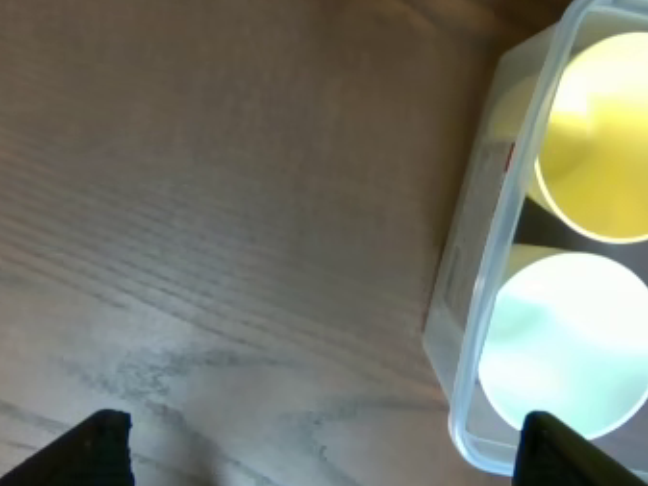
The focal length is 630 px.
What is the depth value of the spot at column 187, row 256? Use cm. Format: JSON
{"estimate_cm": 31.5}
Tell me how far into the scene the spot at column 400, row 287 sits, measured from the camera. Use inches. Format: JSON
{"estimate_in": 12.9}
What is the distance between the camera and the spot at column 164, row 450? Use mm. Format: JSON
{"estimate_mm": 333}
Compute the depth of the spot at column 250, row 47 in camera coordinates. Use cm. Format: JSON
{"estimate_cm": 29.9}
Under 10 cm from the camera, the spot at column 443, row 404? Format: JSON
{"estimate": false}
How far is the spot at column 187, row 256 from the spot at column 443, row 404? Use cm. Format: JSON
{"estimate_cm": 15.8}
